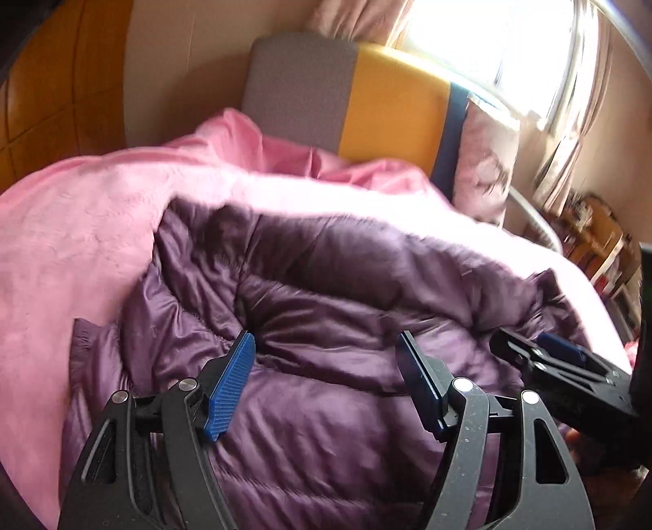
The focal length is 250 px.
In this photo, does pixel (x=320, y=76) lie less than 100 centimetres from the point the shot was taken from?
yep
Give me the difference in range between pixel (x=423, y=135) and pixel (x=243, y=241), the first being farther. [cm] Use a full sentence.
The camera's distance to pixel (x=423, y=135) is greater than its distance to pixel (x=243, y=241) by 62.6 centimetres.
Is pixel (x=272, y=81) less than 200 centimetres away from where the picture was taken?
yep
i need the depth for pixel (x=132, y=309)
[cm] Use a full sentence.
Measured from the camera, pixel (x=132, y=309) is 13.8 centimetres away.
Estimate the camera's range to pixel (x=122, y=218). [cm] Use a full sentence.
Pixel (x=122, y=218) is at a depth of 22.3 centimetres.
